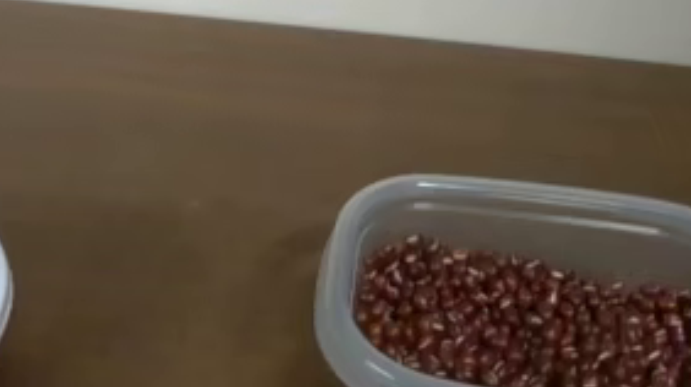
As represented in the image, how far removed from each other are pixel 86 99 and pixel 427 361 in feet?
1.048

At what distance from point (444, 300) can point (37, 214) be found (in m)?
0.219

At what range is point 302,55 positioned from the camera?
58.1cm

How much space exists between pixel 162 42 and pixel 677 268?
1.309ft

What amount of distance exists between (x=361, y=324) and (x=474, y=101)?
0.943ft

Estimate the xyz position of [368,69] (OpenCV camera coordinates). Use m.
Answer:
(0.017, -0.089, 0.565)

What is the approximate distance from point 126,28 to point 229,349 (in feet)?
1.124

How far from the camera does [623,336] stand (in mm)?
297

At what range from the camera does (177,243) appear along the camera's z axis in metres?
0.390

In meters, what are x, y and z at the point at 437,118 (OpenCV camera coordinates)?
(0.059, -0.049, 0.514)

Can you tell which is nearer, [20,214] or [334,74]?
[20,214]

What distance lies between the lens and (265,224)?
40.9cm

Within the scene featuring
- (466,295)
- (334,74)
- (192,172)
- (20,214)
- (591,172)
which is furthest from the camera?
(334,74)

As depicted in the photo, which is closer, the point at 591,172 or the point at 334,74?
the point at 591,172

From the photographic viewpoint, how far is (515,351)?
284 mm

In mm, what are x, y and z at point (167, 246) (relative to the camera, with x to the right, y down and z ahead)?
(-87, 25, 390)

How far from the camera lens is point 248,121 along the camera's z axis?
0.493 m

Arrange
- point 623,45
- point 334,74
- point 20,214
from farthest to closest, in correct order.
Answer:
point 623,45
point 334,74
point 20,214

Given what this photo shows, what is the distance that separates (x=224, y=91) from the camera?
1.721 feet

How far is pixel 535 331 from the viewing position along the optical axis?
293 mm

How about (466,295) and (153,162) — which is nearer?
(466,295)

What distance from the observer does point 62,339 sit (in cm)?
33.4

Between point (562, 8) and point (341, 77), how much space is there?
18.3cm
